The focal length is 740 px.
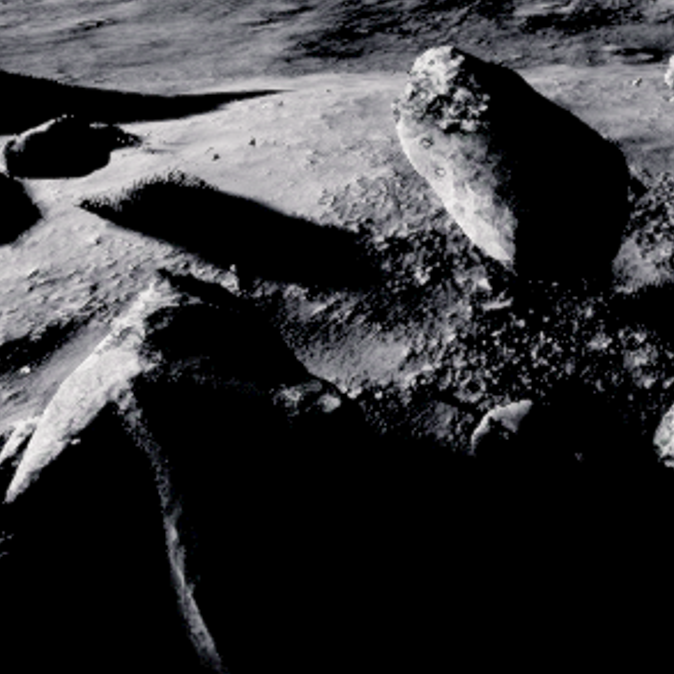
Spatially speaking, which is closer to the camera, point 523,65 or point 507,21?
point 523,65

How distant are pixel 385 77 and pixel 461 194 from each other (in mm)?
8060

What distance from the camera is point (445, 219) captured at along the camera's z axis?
5.19 m

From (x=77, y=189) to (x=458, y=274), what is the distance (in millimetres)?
3471

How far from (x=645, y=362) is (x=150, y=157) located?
482 centimetres

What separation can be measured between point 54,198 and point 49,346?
2.55 metres

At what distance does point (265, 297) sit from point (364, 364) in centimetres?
89

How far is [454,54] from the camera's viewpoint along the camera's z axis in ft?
16.0

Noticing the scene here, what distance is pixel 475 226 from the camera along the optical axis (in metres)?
4.01

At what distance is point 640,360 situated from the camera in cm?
367

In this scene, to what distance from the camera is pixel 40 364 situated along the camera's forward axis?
363 centimetres

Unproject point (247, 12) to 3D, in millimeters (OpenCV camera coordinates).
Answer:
(-2264, -8180, 17706)

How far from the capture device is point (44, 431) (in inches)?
93.5

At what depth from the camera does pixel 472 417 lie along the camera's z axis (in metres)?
3.31

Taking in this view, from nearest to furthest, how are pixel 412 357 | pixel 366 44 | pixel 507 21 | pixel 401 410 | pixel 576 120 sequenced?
pixel 401 410 < pixel 412 357 < pixel 576 120 < pixel 366 44 < pixel 507 21

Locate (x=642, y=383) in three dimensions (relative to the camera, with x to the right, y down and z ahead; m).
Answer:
(1.39, 0.19, 3.57)

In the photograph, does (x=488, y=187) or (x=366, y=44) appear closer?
(x=488, y=187)

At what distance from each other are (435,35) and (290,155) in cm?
1057

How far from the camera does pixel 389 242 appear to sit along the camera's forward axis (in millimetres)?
4846

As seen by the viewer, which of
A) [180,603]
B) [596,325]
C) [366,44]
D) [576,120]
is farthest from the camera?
[366,44]

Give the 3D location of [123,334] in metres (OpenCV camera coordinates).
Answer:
(-0.79, -0.02, 2.64)

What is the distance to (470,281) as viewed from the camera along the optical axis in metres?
4.34
